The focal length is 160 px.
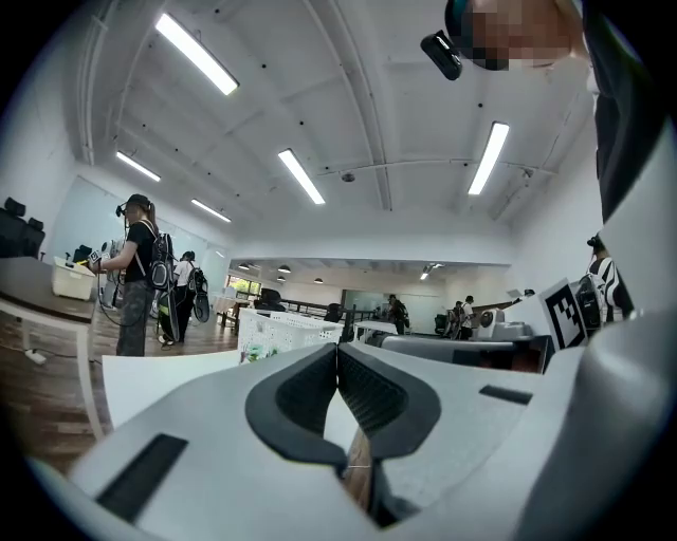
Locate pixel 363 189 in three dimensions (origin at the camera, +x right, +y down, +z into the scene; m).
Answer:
(0.586, -1.745, 3.326)

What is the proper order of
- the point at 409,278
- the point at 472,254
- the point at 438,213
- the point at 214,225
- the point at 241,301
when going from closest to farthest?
the point at 472,254 < the point at 438,213 < the point at 241,301 < the point at 214,225 < the point at 409,278

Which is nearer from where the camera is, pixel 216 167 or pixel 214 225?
pixel 216 167

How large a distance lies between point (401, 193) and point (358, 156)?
4.092 ft

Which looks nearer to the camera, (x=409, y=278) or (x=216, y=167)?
(x=216, y=167)

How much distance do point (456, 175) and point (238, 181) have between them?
498.7cm

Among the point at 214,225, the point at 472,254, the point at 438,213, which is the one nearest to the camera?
the point at 472,254

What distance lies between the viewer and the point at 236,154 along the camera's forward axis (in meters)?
2.667

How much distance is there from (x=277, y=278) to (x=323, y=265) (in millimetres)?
1904

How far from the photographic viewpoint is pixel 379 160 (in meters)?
2.361

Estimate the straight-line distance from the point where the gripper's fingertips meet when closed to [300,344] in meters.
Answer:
0.344

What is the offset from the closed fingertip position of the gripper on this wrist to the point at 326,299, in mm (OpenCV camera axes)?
(-373, 1033, 5203)

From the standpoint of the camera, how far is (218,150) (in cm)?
249.7

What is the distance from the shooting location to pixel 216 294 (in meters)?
3.690

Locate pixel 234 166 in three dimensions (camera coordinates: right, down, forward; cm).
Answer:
(-241.7, -238.7, 299.3)

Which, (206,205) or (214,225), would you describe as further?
(214,225)

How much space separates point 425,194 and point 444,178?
0.598 m

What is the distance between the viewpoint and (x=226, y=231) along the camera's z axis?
16.476ft

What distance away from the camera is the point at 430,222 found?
10.574 ft

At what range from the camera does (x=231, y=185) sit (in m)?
3.666

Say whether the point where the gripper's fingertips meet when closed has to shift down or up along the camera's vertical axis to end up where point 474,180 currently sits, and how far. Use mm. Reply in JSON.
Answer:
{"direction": "up", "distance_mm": 1264}

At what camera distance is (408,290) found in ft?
18.386

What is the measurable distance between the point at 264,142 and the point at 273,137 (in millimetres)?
227

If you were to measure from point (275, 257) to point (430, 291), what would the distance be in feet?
17.919

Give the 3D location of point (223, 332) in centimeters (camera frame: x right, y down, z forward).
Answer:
(-269.7, 154.7, 317.4)

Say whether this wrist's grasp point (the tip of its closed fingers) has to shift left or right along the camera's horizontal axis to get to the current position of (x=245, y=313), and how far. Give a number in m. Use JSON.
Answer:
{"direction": "left", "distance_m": 0.339}

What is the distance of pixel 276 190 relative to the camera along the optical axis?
382.8 centimetres
